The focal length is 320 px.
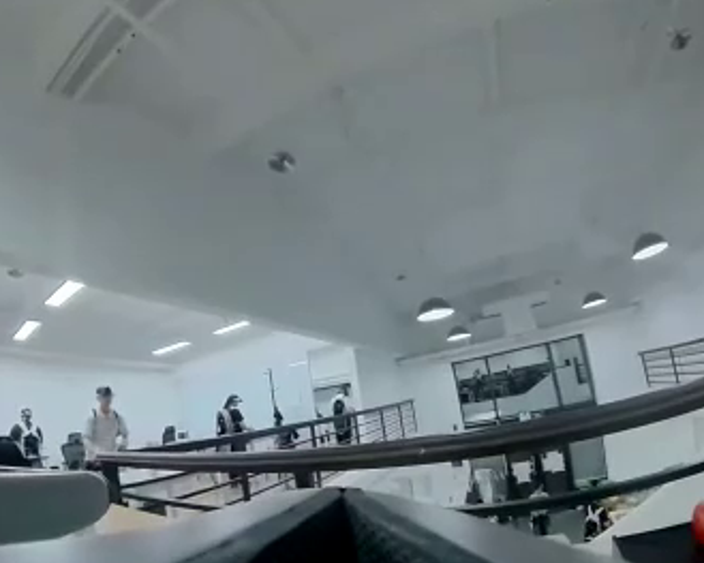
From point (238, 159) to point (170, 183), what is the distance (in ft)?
2.491

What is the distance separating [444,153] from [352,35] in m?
1.579

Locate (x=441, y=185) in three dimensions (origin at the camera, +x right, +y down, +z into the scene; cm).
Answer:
(106.5, -116.3, 378.8)

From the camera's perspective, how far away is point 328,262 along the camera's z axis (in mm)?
4385

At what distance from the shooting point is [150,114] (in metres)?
2.403

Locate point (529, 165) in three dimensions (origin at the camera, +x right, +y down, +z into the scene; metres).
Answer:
(2.095, -1.418, 3.558)

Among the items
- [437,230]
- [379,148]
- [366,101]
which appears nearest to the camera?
[366,101]

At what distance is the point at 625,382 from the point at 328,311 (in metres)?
6.255

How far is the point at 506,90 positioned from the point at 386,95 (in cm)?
114.5

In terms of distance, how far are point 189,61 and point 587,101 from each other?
366.2cm

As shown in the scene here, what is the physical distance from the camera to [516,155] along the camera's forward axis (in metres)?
3.424

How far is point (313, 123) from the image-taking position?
2913 mm

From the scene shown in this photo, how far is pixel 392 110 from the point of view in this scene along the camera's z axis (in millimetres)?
2902

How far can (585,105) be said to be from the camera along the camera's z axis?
2814 mm

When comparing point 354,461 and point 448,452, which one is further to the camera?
point 354,461

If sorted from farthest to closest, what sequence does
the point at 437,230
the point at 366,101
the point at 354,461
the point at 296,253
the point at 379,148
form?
the point at 437,230, the point at 296,253, the point at 379,148, the point at 366,101, the point at 354,461

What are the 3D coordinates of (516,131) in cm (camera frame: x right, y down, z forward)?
(173.1, -162.6, 315.4)

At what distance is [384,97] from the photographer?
109.54 inches

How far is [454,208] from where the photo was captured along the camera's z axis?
414.8 centimetres

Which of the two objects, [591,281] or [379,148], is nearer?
[379,148]

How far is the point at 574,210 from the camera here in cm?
419.1

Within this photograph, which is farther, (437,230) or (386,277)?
(386,277)

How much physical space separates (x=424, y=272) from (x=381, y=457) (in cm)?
470.8
